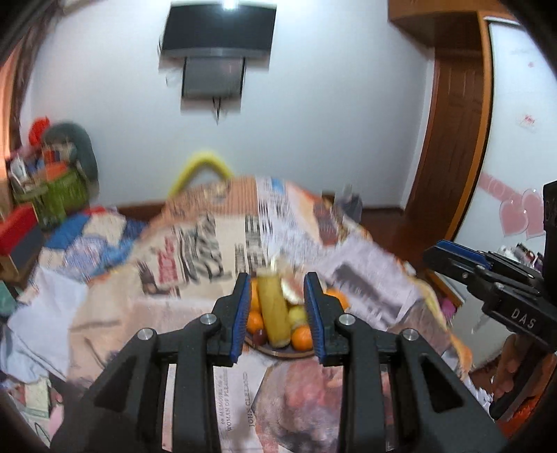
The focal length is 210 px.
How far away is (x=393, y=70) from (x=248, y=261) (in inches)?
82.79

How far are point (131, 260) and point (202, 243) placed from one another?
24.5cm

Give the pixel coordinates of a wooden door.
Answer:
(456,139)

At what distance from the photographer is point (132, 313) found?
0.285 metres

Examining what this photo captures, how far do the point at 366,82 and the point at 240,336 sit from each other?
1.974 metres

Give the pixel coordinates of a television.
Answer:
[216,35]

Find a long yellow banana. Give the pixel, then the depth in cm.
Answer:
(273,314), 27.0 cm

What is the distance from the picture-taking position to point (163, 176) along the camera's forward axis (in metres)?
1.365

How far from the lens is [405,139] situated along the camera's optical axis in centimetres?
181.8

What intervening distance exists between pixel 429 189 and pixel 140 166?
8.561 ft

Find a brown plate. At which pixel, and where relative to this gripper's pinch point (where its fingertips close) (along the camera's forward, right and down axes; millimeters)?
[279, 352], offset (126, 0, 140)

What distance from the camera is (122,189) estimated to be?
1.283 meters

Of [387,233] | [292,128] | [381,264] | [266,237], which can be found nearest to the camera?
[381,264]

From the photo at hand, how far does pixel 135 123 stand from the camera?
1098 mm

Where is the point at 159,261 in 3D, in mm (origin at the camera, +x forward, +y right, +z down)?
(390, -249, 76)

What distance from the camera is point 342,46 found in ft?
3.927

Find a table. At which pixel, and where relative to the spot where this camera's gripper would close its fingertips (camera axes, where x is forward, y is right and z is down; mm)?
(195,279), offset (243, -158, 68)

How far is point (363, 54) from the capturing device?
1264 millimetres

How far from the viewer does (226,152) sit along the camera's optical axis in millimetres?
1432

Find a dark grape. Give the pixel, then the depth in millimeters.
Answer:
[259,336], 269 millimeters

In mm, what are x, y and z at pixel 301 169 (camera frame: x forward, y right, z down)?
(1684, 180, -444)

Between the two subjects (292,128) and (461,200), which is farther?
(292,128)

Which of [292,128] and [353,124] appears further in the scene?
[353,124]
